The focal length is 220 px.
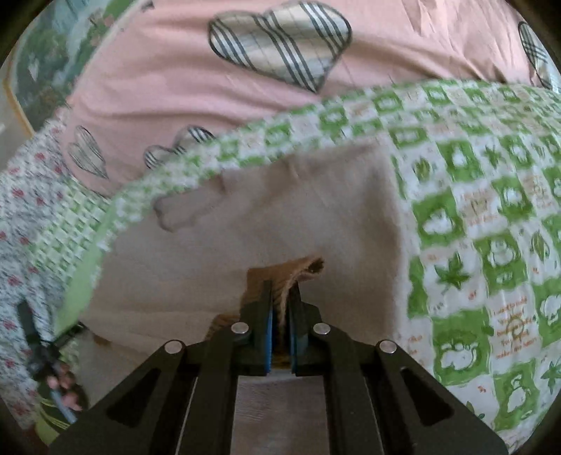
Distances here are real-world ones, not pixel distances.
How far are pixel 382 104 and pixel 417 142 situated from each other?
4.17 inches

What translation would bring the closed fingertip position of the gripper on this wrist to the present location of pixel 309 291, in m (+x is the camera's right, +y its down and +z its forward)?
(0.020, 0.004, 0.014)

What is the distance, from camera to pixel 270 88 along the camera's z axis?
28.6 cm

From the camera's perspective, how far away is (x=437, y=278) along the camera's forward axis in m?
0.108

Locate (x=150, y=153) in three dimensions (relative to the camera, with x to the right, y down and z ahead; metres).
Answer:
(-0.282, -0.171, 0.393)

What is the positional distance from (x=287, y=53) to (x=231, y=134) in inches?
6.42

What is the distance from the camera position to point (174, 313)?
188 mm

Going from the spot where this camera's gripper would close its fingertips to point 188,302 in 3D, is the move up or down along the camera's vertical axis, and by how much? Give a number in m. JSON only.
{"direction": "down", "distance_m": 0.031}

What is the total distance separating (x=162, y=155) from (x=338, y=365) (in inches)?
18.82

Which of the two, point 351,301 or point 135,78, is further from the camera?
point 135,78

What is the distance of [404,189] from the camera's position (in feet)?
0.497

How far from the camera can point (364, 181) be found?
15.7 cm

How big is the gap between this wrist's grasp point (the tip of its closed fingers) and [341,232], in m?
0.062

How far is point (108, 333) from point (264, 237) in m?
0.271

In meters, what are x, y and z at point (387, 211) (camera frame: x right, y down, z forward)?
(0.075, -0.014, 0.137)

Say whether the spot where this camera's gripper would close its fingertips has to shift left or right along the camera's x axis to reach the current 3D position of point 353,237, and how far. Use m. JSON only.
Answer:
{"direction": "right", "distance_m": 0.051}

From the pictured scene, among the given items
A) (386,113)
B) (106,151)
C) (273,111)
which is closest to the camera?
(386,113)

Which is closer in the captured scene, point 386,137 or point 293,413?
point 293,413

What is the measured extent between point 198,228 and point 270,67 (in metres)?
0.257

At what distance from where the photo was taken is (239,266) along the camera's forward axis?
7.37 inches

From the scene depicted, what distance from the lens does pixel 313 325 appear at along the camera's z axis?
3.08 inches

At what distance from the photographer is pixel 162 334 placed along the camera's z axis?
182 millimetres

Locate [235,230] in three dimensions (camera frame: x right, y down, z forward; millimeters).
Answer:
(-43, -2, 212)

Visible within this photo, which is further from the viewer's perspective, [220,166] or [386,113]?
[220,166]

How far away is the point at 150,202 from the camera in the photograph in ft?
1.204

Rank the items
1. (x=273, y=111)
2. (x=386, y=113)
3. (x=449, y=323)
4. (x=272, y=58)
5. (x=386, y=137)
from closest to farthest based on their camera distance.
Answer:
(x=449, y=323) → (x=386, y=137) → (x=386, y=113) → (x=272, y=58) → (x=273, y=111)

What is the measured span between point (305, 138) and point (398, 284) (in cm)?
21.1
